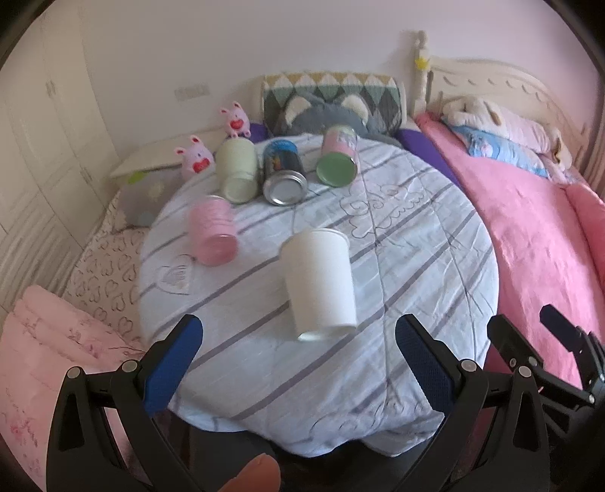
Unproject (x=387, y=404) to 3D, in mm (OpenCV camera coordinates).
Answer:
(82, 140, 165)

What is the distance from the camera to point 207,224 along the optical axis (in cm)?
25.9

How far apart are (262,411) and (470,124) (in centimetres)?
128.5

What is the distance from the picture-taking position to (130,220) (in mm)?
1017

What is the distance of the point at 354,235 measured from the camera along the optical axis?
0.298 metres

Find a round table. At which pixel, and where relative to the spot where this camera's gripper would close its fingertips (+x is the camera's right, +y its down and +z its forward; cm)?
(434, 242), offset (18.7, -4.4, 14.7)

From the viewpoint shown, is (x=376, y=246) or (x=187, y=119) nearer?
(x=376, y=246)

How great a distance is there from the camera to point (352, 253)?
28.0cm

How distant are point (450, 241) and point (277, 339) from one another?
0.857ft

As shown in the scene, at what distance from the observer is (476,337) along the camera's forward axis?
187 mm

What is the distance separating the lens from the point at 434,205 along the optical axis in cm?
32.7

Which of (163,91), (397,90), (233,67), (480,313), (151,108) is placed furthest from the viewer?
(151,108)

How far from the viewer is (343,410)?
168 millimetres

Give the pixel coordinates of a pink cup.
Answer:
(212, 236)

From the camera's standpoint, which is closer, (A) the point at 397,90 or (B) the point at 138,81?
(A) the point at 397,90

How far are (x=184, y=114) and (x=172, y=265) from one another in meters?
1.442

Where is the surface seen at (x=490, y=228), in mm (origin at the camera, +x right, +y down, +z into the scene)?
(561, -60, 504)

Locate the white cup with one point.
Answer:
(320, 282)

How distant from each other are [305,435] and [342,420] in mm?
37

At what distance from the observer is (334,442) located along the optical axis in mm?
170
